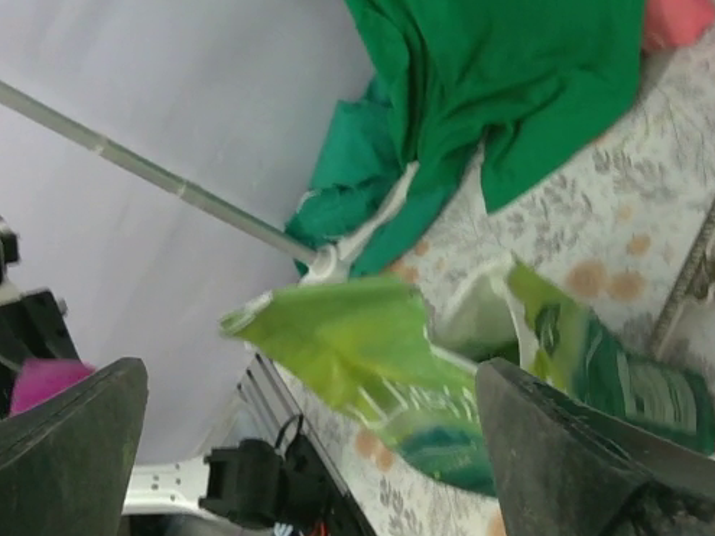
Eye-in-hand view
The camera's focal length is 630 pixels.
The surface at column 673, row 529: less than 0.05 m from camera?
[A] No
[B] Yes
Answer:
[A]
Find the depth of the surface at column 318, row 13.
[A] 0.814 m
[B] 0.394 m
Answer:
[A]
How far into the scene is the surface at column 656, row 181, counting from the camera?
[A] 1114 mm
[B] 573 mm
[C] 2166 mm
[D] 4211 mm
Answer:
[B]
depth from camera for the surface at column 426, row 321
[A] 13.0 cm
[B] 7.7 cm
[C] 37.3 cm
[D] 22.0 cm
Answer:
[C]
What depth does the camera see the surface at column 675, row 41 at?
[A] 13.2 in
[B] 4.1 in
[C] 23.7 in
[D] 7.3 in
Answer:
[C]
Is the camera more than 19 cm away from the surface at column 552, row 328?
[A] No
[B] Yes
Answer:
[B]
